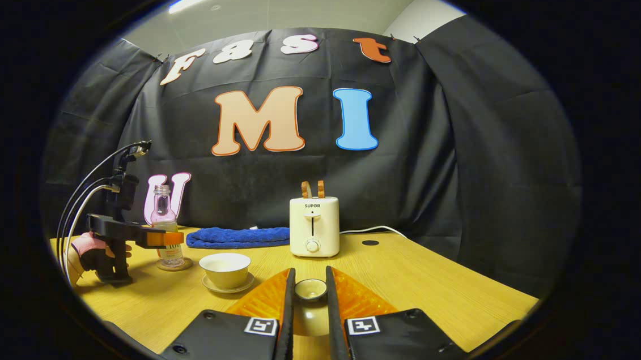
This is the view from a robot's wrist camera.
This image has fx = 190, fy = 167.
Comparing the spot at (211, 89) with the teacup lid seen at (310, 290), the object at greater depth is the spot at (211, 89).
Of the spot at (348, 56) and the spot at (431, 243), the more distant from the viewpoint is the spot at (348, 56).
The spot at (387, 238) appears at a camera distance of 60.6 cm.
In camera coordinates, the spot at (250, 94) has a depth of 72.9 cm.
